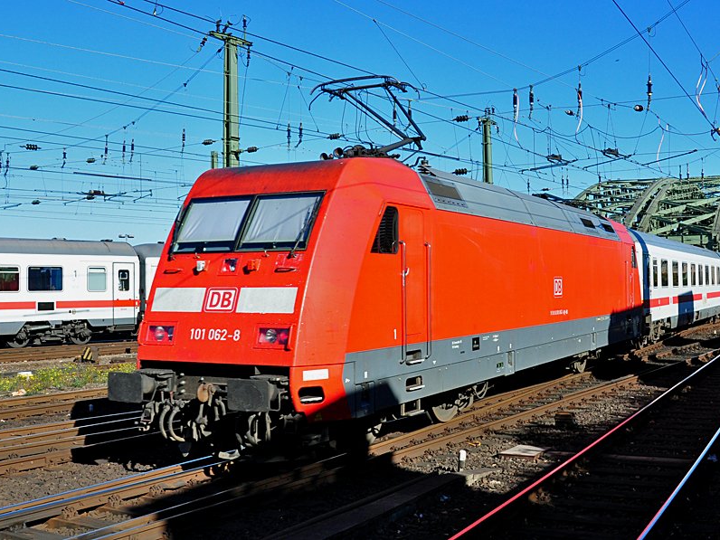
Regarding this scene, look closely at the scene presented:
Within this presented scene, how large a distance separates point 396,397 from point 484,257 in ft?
9.77

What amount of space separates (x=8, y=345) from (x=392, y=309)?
20.3 metres

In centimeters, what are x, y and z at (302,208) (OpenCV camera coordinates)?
(-63, -68, 802)

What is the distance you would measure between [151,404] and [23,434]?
13.0ft

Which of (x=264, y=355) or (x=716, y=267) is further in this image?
(x=716, y=267)

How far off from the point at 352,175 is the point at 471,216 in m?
2.64

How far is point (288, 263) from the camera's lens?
7.62 metres

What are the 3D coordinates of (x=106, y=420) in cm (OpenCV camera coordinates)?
(-402, 238, 1166)

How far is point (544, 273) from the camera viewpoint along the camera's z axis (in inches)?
487

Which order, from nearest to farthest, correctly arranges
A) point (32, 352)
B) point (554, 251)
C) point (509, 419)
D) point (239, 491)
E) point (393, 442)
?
point (239, 491) < point (393, 442) < point (509, 419) < point (554, 251) < point (32, 352)

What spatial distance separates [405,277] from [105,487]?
3927 mm

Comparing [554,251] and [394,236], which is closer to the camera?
[394,236]

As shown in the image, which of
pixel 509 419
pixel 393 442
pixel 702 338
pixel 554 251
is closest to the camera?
pixel 393 442

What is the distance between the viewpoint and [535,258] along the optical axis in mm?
12103

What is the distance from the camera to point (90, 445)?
9.62 metres

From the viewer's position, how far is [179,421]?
791 cm

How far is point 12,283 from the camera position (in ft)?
76.2

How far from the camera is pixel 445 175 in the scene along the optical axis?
1023cm

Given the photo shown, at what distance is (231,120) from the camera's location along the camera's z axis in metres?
15.0

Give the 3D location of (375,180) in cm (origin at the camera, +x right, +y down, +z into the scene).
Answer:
(18, -102, 827)

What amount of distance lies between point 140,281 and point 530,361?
18.5 metres

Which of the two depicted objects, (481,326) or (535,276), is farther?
(535,276)

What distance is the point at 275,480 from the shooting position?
759 cm
